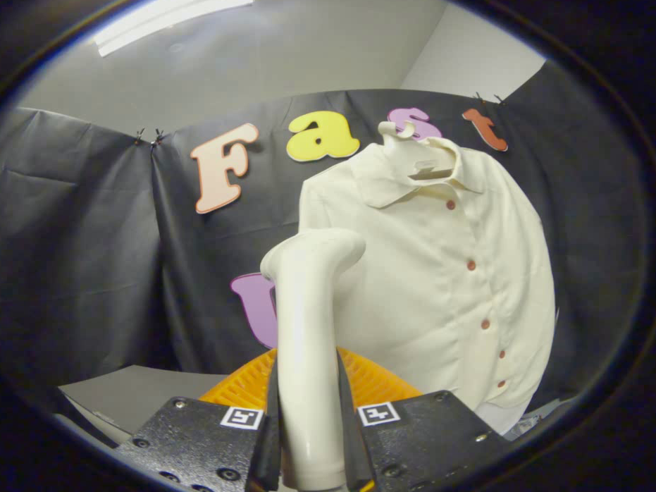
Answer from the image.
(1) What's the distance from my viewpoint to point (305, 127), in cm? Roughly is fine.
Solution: 69 centimetres
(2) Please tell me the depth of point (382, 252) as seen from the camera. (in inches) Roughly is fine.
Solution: 11 inches
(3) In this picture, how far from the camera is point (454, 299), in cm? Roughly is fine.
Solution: 26 centimetres
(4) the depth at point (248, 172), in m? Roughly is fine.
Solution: 0.65 metres
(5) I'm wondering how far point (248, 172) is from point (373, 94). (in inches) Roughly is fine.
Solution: 26 inches
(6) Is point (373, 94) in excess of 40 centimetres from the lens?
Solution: Yes
